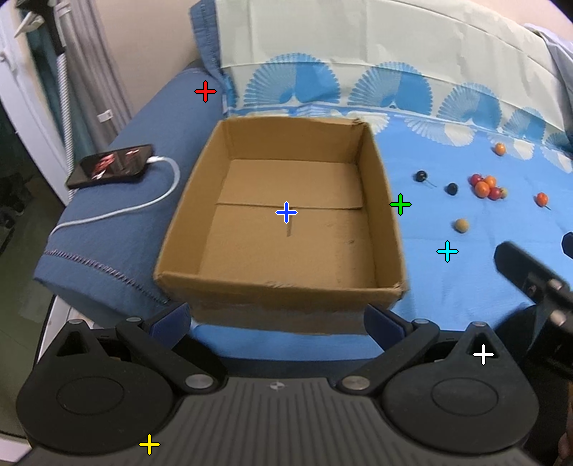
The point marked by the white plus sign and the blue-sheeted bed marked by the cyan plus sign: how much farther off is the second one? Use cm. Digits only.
35.2
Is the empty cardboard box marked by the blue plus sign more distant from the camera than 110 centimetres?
No.
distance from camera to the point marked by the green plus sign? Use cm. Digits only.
49.6
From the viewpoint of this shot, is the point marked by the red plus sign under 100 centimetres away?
Yes.
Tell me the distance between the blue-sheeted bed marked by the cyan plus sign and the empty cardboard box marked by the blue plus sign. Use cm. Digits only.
30.9
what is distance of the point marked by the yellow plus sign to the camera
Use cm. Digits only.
3.6
